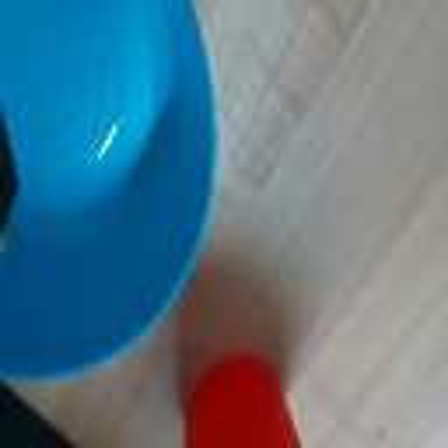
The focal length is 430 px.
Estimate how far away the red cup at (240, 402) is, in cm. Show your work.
Real size ≈ 4.4 cm
Opposite edges: (190, 402), (285, 402)
Apparent size = 285 - 190 = 95 px
Depth = focal length · real size / apparent size = 430 · 4.4 / 95 = 19.9 cm
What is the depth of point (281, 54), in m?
0.170
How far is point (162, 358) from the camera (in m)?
0.211
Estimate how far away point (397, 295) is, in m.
0.217
